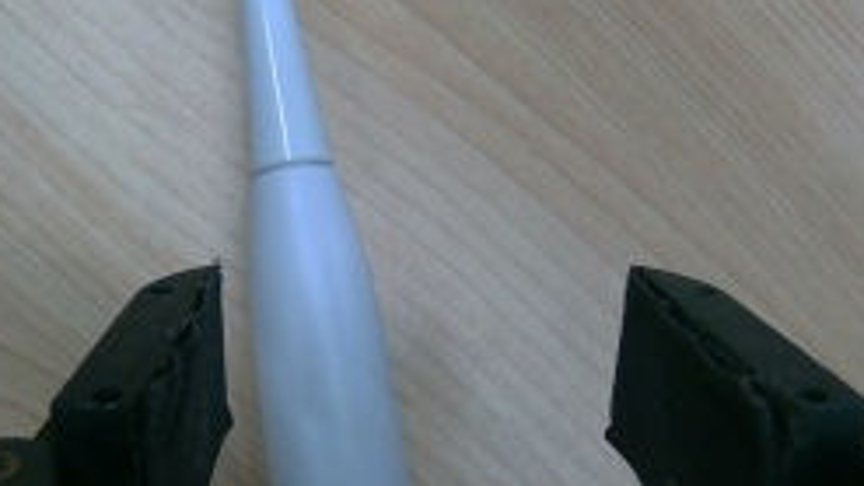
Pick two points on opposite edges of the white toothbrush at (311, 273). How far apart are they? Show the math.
Real size ≈ 2.0 cm
Edge pixels: (254, 282), (364, 266)
Size in pixels = √((364 - 254)² + (282 - 266)²) = 111 px
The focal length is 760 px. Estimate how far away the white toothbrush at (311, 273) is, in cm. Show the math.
Distance = focal length × real size / size in pixels = 760 × 2.0 / 111 = 13.7 cm
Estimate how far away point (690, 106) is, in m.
0.17
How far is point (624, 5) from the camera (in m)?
0.17
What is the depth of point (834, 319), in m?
0.17
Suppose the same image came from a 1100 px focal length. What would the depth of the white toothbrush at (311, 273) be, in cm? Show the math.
Distance = focal length × real size / size in pixels = 1100 × 2.0 / 111 = 19.8 cm
